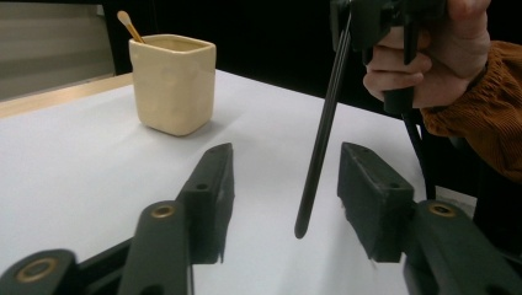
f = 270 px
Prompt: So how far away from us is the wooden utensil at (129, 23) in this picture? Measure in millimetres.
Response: Approximately 296 mm.

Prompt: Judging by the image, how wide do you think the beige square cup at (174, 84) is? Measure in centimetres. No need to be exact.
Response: About 10 cm across.

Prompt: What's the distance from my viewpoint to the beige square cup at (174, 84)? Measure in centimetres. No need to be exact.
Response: Its depth is about 30 cm.

